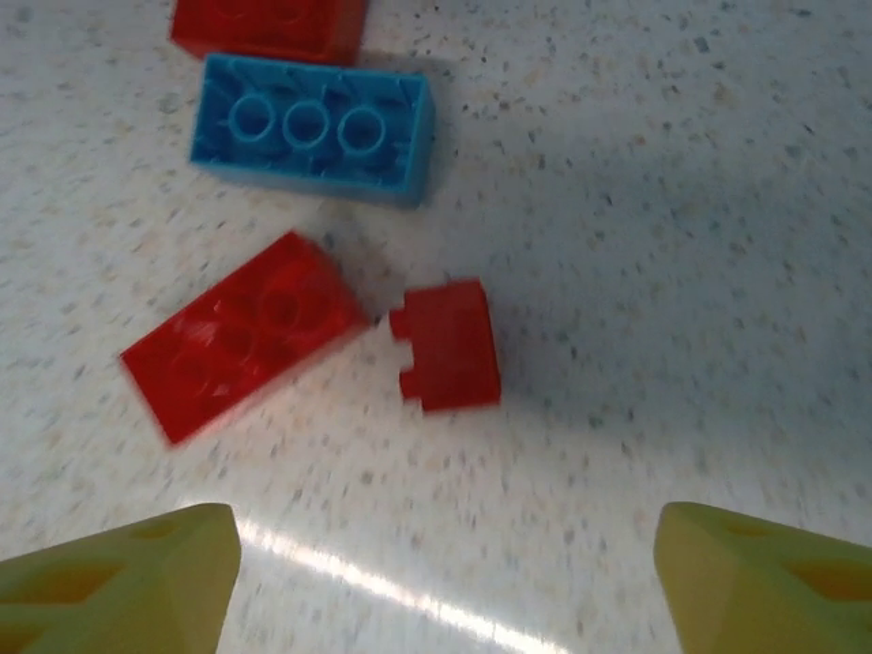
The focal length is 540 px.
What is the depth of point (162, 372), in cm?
14.8
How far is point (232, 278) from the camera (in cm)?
14.6
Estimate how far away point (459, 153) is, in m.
0.16
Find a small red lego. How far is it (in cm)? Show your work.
Pixel: (447, 345)
Edges: (434, 286), (455, 409)
Span in pixels = sqrt((455 - 434)^2 + (409 - 286)^2) = 125 px
True span ≈ 3.1 cm
Distance = focal length * true span / span in pixels = 540 * 3.1 / 125 = 13.4 cm
